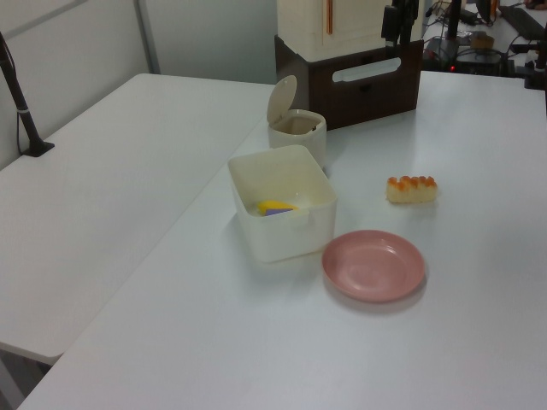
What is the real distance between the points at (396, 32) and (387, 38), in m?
0.03
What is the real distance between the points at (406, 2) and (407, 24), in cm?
8.1
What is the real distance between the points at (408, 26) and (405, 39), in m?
0.03
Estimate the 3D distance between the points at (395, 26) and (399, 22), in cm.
4.4
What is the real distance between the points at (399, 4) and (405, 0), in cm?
2.1
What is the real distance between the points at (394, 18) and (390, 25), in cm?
1.5
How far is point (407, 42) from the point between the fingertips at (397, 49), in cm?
4.3
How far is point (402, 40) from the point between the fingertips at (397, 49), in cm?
4.3
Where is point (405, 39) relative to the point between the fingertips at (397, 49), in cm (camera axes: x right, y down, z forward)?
2.2, -2.9, 2.4
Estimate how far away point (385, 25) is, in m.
1.01
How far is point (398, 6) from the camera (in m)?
1.01
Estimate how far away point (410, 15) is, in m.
1.07
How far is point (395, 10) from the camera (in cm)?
99.0
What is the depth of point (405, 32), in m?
1.11
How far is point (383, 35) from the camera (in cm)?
102.1
